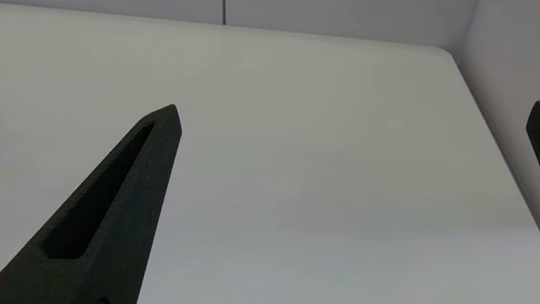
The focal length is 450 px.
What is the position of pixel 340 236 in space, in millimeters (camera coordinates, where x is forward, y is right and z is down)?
(371, 60, 69)

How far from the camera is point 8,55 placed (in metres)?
0.600

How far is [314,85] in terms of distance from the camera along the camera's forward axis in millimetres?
577

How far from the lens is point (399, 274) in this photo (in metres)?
0.342

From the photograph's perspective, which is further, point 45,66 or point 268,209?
point 45,66

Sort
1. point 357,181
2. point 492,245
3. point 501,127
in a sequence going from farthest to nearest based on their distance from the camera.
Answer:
point 501,127
point 357,181
point 492,245

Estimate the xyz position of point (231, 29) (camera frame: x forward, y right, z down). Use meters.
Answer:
(0.706, -0.058, -0.191)

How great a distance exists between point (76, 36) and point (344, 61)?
380 millimetres

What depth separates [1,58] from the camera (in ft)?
1.943

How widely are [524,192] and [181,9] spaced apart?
548 millimetres

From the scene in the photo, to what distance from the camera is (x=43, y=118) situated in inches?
19.29

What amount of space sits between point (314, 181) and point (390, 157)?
93mm

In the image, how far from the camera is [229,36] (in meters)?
0.686

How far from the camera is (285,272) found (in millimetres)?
342

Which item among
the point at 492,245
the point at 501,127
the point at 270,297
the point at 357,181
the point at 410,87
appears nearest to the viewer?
the point at 270,297

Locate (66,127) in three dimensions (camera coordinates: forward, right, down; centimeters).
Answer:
(48.0, -20.6, -2.6)

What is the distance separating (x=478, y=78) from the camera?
0.617m

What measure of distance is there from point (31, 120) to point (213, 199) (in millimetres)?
226

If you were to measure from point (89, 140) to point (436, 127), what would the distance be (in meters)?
0.375

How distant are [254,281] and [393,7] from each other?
19.72 inches

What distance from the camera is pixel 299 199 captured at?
1.331 feet

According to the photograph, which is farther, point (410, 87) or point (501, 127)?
point (410, 87)

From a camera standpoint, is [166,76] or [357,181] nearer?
[357,181]
